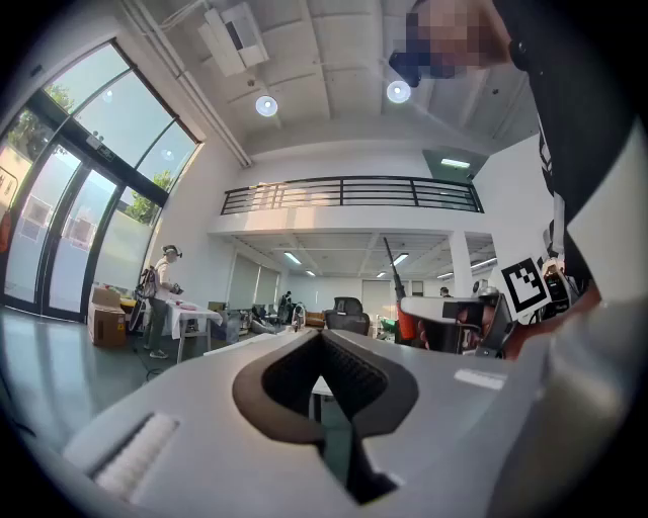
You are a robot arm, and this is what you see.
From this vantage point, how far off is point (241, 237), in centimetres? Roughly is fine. 419
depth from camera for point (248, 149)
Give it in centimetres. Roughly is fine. 399
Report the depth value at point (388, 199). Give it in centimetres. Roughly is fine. 298
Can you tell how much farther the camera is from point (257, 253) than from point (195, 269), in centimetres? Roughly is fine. 254
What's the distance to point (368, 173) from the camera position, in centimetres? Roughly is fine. 334
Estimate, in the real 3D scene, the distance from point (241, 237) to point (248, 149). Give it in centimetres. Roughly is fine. 286
